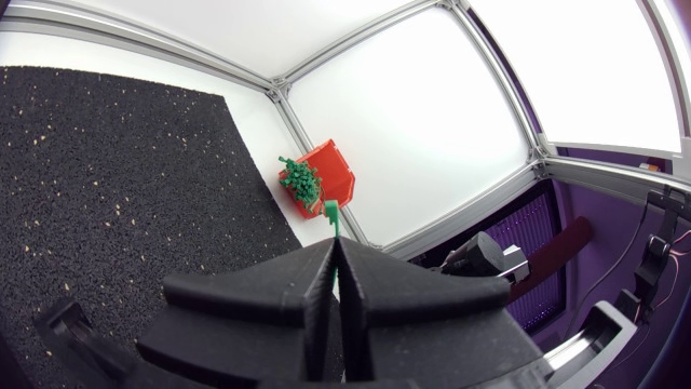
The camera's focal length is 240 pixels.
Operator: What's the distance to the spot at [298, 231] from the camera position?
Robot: 20.7 in
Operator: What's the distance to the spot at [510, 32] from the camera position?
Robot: 20.4 in
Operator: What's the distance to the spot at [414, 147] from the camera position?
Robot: 31.2 in
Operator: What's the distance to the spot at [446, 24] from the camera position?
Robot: 27.5 in
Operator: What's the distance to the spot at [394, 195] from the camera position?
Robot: 32.6 in
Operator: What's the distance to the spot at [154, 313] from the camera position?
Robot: 6.0 in
